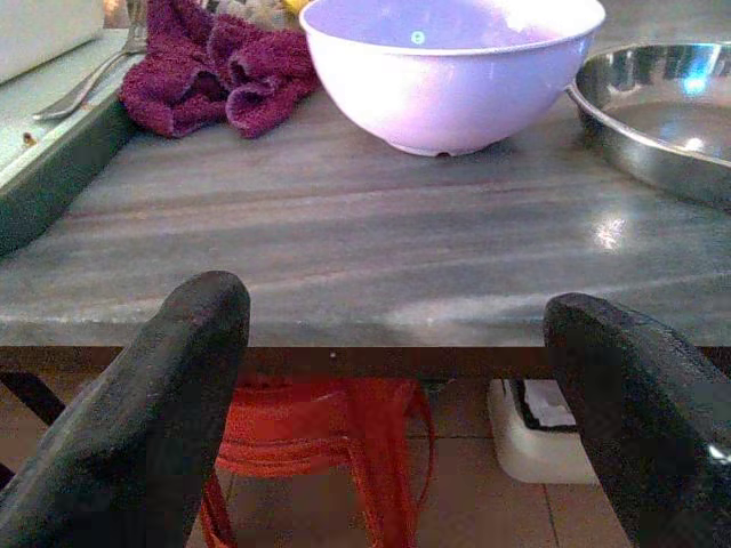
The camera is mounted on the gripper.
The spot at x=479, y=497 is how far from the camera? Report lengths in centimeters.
79.5
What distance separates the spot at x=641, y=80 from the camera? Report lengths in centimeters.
24.2
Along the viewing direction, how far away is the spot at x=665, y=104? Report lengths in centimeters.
23.9
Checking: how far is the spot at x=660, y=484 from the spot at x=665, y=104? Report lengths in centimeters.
24.2
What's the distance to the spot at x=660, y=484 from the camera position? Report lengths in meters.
0.063
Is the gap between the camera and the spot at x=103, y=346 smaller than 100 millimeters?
Nope
